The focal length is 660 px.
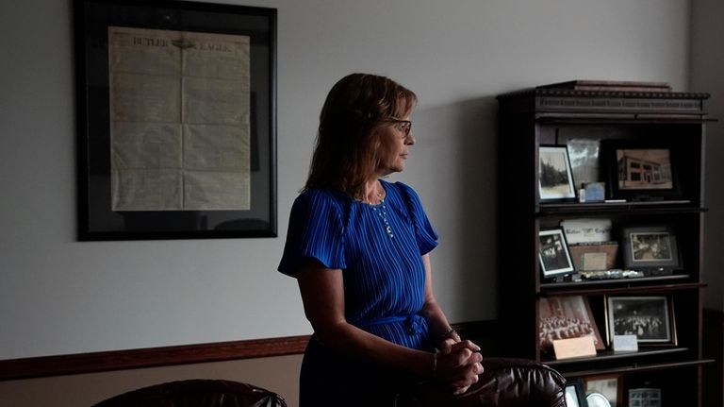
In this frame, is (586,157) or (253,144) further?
(586,157)

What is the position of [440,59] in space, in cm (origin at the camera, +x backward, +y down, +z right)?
(-281, -61, 34)

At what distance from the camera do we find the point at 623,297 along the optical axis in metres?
3.01

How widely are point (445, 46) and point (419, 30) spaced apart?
0.45 ft

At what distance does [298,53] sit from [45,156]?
1002 mm

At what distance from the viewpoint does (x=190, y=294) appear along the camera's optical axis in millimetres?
2488

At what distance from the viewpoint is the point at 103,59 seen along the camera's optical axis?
2.34 m

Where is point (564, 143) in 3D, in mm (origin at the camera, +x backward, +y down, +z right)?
(-2943, -270, 906)

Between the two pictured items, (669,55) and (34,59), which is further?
(669,55)

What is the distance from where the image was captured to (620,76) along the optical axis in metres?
3.12

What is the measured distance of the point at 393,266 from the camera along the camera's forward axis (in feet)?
5.06

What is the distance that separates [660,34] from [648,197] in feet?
2.78

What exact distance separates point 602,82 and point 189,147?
1.72 meters

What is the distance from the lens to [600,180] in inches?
118

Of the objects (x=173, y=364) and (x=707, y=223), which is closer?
(x=173, y=364)

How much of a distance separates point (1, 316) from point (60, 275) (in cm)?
23

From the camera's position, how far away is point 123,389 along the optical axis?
7.85ft

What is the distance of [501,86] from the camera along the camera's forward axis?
9.55 ft

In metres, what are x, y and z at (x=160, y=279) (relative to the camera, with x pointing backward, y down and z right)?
(-2.45, 0.28, -0.75)

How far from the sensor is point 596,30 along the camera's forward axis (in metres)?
3.06

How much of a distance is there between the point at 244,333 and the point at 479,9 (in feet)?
5.56
